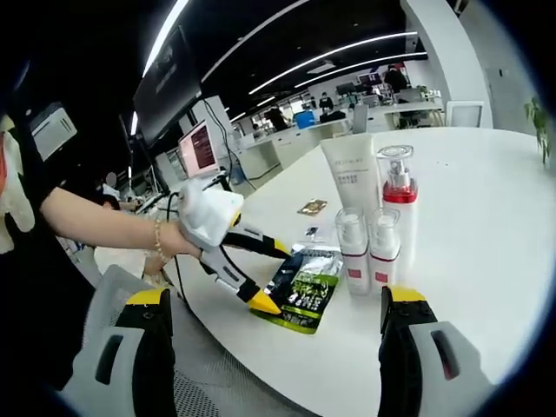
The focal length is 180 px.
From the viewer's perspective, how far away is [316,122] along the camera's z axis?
2610mm

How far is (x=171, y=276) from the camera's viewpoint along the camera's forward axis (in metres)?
0.437

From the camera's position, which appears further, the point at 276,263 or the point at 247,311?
the point at 276,263

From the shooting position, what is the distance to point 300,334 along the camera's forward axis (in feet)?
0.635

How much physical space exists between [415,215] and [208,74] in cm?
429.4

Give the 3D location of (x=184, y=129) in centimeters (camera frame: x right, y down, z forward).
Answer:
(-240.6, -213.2, 412.0)

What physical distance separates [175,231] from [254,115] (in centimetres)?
565.3

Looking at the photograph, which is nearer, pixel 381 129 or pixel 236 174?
pixel 381 129

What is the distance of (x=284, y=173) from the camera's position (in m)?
0.855

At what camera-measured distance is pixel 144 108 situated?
68.0 cm

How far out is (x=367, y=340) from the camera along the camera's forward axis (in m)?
0.148

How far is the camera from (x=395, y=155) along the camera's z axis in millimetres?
142

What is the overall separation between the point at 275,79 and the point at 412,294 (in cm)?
563.4

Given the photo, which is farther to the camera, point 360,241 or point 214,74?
point 214,74

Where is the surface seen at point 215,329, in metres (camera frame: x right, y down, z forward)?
(-0.096, 0.196, 0.241)

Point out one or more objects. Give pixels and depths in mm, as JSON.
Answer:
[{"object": "tube", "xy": [352, 178], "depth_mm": 188}, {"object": "pouch", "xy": [306, 287], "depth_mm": 256}]

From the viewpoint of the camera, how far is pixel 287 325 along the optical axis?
212 mm

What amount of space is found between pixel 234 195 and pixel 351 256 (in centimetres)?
15.6
